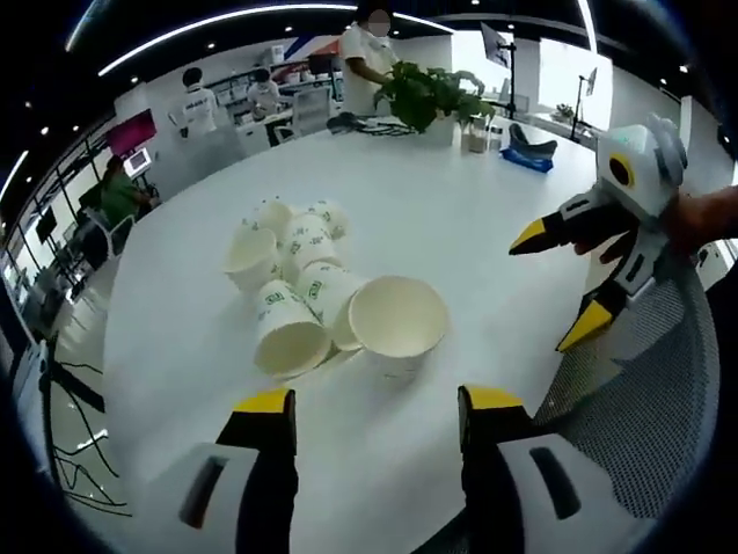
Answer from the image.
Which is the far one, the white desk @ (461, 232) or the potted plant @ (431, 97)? potted plant
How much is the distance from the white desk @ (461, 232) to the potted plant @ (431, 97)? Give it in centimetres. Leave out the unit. 51.2
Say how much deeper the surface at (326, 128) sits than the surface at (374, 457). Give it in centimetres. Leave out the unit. 198.7
